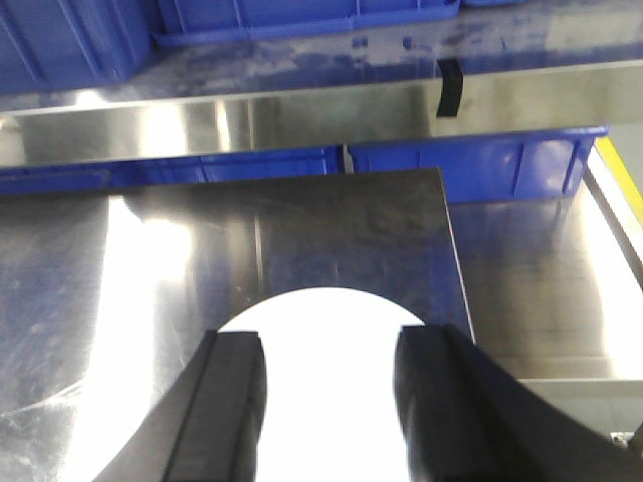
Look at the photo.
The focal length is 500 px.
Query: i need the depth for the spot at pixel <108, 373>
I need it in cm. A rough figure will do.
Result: Maybe 37 cm.
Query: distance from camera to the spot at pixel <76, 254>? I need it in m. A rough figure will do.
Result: 0.46 m or so.
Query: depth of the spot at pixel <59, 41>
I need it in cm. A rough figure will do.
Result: Close to 46 cm.
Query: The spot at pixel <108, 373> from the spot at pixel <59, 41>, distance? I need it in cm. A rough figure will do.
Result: About 31 cm, straight-line.
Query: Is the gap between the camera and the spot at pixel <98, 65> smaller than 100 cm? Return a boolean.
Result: True
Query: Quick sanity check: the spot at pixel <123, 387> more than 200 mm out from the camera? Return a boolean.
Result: True
